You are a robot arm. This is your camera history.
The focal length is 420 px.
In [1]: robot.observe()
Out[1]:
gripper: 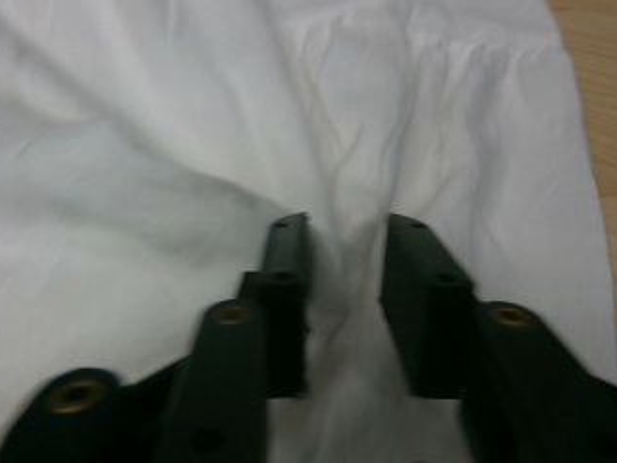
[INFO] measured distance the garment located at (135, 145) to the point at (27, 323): 76 mm.
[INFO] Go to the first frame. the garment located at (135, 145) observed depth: 166 mm.
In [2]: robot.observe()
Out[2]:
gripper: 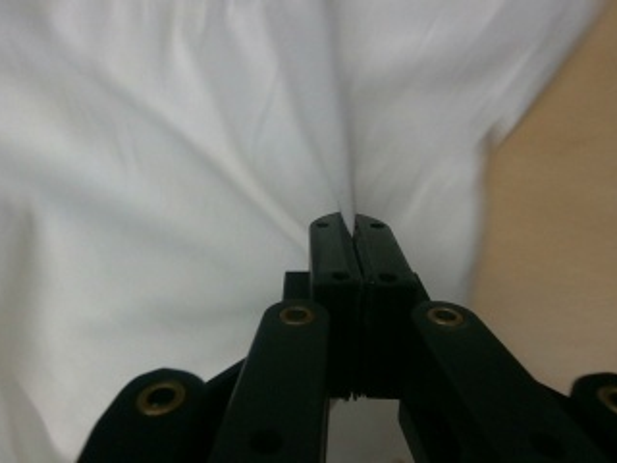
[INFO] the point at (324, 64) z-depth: 185 mm.
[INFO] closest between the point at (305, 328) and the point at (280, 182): The point at (305, 328).
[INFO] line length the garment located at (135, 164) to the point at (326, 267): 134 mm.
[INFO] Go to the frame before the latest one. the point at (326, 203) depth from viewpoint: 149 mm.
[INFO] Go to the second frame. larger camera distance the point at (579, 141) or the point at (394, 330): The point at (579, 141).
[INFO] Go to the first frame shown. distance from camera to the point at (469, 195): 154 mm.
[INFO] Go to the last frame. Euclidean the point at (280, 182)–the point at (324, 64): 57 mm.
